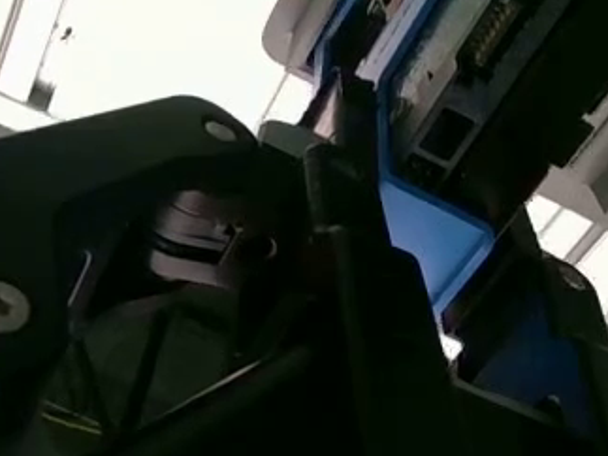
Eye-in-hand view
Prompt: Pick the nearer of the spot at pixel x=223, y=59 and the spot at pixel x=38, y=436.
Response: The spot at pixel x=38, y=436.

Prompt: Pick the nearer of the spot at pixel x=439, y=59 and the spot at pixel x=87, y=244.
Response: The spot at pixel x=87, y=244.

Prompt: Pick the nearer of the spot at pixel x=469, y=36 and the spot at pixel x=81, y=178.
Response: The spot at pixel x=81, y=178.

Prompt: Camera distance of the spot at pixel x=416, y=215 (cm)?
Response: 12.1 centimetres.

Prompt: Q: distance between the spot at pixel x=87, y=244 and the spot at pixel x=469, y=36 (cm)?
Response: 6.8 centimetres.

